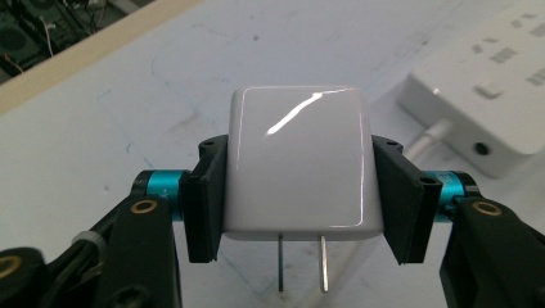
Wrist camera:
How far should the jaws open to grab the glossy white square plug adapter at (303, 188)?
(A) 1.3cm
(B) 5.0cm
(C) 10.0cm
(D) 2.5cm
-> B
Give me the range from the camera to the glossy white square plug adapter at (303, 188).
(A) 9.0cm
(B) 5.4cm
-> A
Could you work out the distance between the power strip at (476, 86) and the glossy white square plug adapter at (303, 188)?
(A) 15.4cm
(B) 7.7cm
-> A
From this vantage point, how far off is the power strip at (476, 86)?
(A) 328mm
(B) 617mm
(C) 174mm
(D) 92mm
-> C
